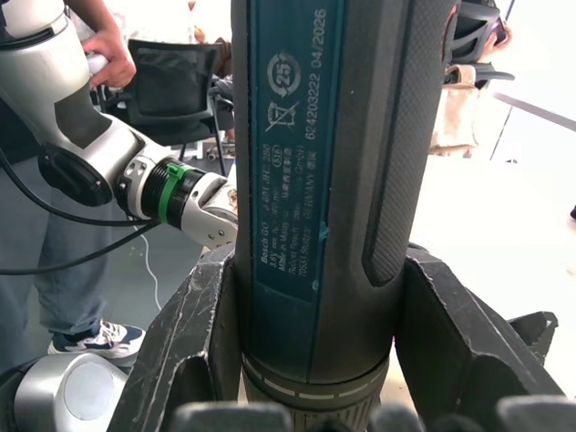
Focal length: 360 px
Between point column 264, row 344 and point column 429, row 214, the lens is nearest to point column 264, row 344.
The depth gap between point column 437, row 298 and the farther point column 76, row 276 is 31 in.
Comparing how far point column 220, row 320 and point column 87, row 120 are from the camera, the nearer is point column 220, row 320.
